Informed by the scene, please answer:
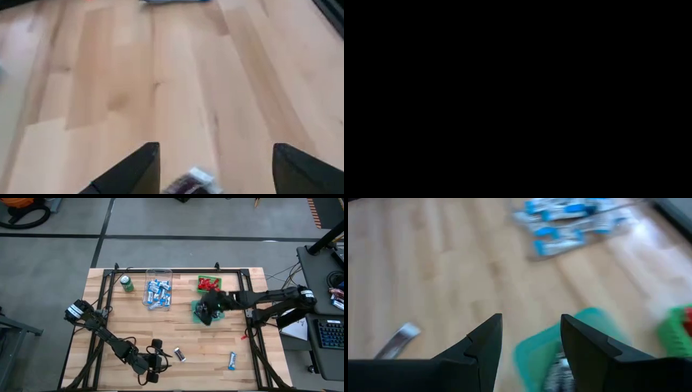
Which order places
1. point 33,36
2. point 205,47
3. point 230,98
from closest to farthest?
point 230,98 < point 205,47 < point 33,36

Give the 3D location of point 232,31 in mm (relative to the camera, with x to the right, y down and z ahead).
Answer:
(64, -71, 350)

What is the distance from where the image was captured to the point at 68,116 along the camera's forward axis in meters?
0.324

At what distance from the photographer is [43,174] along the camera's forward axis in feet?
0.925

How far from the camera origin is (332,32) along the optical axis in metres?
0.310

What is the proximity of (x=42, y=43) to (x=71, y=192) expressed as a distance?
0.242 metres

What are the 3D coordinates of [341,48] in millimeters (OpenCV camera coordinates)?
(155, -44, 292)

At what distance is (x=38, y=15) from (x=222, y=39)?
29.5cm

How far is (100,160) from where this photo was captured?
0.276 m

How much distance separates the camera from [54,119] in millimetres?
327

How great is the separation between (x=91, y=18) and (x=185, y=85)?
203mm

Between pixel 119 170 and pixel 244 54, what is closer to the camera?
pixel 119 170

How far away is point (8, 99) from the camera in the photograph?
0.369m

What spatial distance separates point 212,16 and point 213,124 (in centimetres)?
15.7

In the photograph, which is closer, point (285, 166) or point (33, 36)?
point (285, 166)

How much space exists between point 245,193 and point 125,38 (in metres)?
0.242

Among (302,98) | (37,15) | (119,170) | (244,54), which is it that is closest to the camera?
(119,170)

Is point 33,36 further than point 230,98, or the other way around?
point 33,36

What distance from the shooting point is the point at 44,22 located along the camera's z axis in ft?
1.552

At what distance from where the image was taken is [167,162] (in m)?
0.256

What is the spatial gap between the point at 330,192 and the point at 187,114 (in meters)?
0.217

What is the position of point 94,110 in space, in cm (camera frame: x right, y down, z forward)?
(-7.4, 1.3, 32.0)

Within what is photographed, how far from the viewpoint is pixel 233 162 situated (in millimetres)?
241
